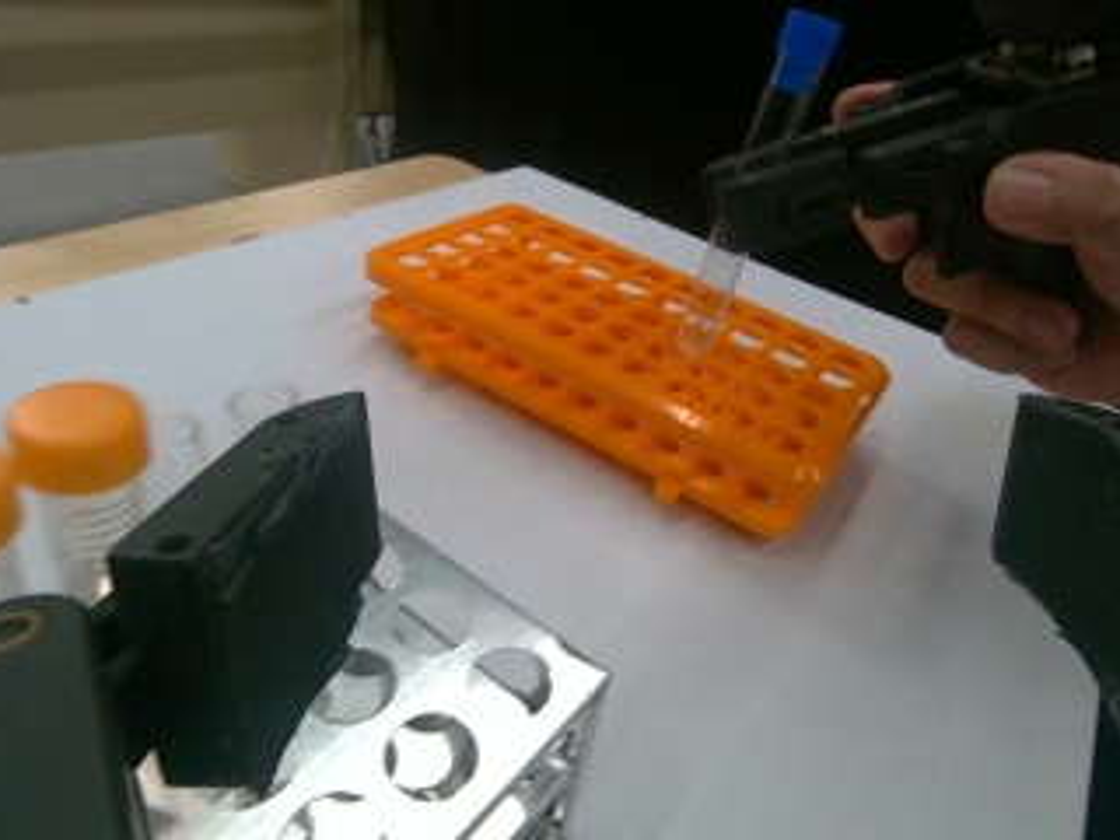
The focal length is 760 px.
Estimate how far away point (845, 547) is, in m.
0.34
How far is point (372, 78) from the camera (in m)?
1.73
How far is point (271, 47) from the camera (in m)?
1.60
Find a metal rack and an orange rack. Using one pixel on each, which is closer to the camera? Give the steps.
Metal rack: pixel (481, 701), depth ≈ 16.2 cm
Orange rack: pixel (568, 334), depth ≈ 35.1 cm
Compare the depths: 16.2 < 35.1
Answer: metal rack
